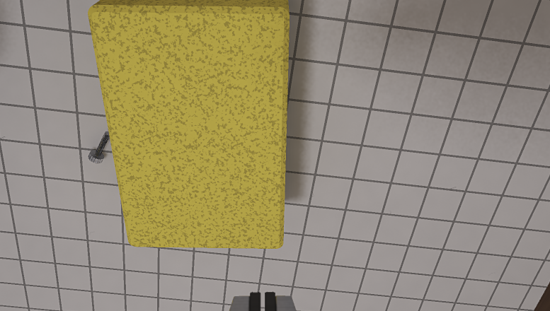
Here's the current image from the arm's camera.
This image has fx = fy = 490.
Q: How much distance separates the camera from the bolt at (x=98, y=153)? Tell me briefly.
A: Depth: 24.0 centimetres.
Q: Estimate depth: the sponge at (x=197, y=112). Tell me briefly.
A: About 19.0 centimetres.
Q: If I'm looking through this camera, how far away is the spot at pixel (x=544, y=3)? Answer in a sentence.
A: That's 20.8 centimetres.
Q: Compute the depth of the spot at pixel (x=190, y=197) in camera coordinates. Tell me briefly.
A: Around 21.0 centimetres.
